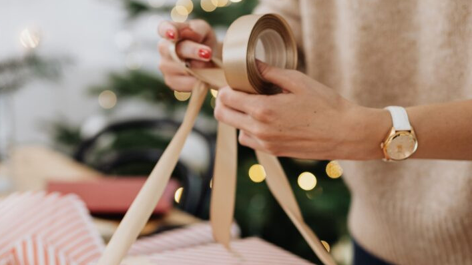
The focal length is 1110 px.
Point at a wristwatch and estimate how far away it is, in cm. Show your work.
Location: (399, 136)
Endpoints: (398, 160), (400, 107)
Size in the image = sqrt((400 - 398)^2 + (160 - 107)^2) = 53 px
Real size: about 5.5 cm
Distance from the camera = focal length * real size / size in the image = 1110 * 5.5 / 53 = 115.2 cm
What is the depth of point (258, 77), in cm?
111.3
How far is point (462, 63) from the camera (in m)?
1.325
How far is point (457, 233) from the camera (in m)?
1.421
